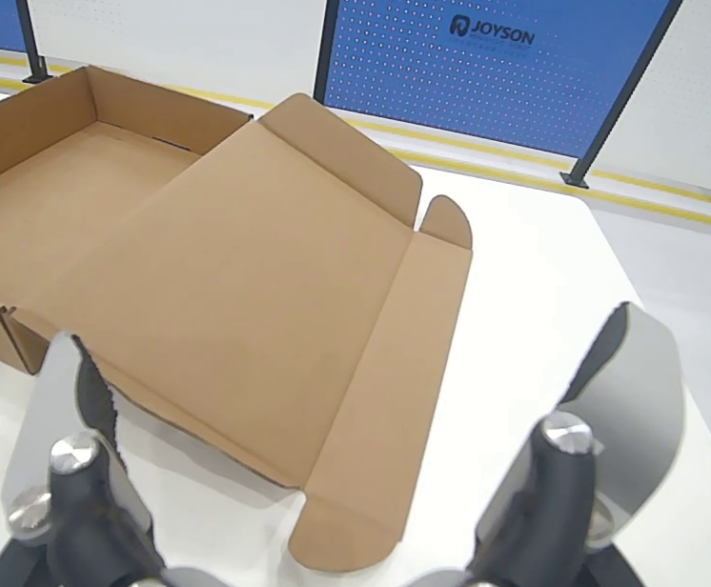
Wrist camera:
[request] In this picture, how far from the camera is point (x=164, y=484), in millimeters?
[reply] 261 mm
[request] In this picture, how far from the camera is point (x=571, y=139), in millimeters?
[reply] 2512 mm
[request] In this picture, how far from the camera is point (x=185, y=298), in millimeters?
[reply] 306 mm
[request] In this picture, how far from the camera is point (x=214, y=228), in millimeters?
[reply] 356 mm
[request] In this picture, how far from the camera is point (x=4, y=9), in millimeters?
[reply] 2109 mm
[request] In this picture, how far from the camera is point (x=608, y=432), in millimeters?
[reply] 84 mm
